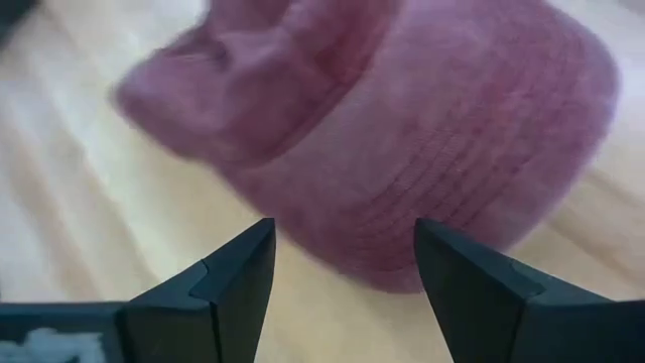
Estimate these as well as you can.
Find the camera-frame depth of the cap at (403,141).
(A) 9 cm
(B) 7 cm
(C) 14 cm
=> C
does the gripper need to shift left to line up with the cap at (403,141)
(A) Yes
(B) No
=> B
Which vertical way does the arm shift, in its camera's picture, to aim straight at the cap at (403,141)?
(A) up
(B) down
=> A
